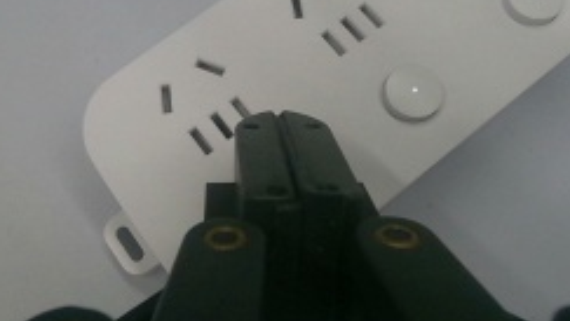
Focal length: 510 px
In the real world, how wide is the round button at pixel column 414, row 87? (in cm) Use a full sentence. In reality, the round button at pixel column 414, row 87 is 1.5 centimetres wide.
